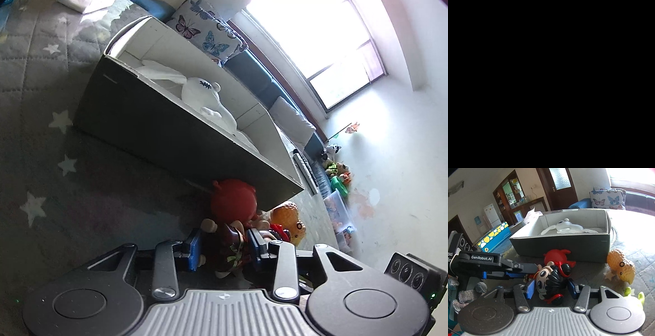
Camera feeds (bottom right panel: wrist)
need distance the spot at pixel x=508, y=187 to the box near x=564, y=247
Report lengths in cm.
That's roughly 458.2 cm.
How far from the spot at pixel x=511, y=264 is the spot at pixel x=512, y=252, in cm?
23.8 cm or so.
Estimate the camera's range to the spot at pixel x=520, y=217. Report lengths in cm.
Its depth is about 391.4 cm.
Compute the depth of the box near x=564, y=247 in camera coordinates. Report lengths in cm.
About 19.9 cm from the camera.
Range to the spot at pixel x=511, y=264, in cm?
Depth: 13.7 cm.
